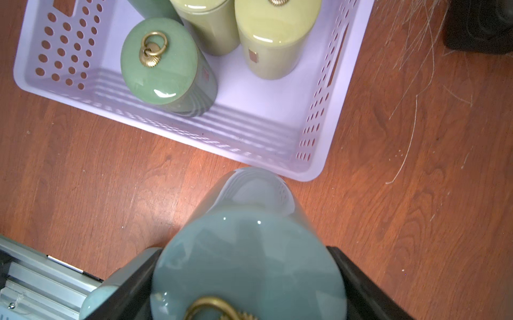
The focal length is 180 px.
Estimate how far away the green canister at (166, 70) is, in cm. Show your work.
True size ~ 7.6 cm
Opposite edges: (131, 91), (200, 50)
Size in the image = sqrt((200 - 131)**2 + (91 - 50)**2) = 80 px
Depth = focal length * true size / size in the image = 180 * 7.6 / 80 = 17.1 cm
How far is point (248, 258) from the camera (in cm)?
6.1
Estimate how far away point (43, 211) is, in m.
0.279
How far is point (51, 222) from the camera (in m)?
0.278
